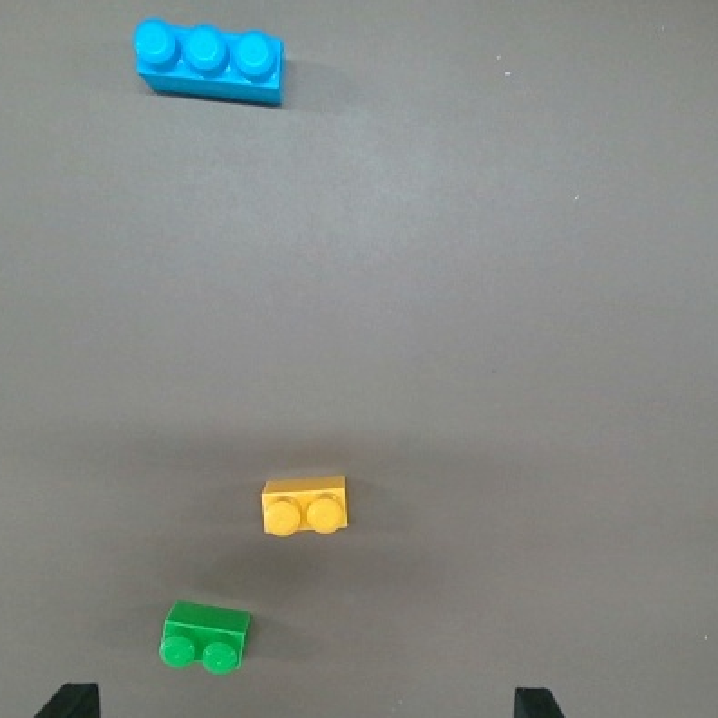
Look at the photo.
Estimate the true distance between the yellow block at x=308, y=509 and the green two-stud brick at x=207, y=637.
12.9 cm
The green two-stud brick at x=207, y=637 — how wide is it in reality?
6.4 cm
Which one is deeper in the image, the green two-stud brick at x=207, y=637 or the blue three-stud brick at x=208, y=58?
the green two-stud brick
